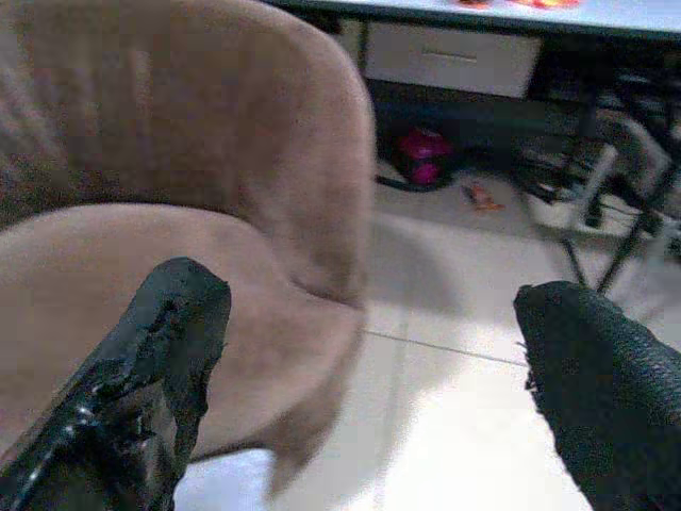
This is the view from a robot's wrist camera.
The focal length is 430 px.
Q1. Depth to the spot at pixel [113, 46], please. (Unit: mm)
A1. 739 millimeters

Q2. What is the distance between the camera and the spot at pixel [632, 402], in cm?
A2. 6.5 centimeters

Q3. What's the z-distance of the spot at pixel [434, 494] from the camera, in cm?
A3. 79.5 centimeters

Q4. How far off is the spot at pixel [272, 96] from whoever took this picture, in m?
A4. 0.672 meters

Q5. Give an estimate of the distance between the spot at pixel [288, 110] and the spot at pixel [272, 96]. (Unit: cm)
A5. 5.0 centimeters

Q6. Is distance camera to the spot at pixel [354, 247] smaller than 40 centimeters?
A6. no

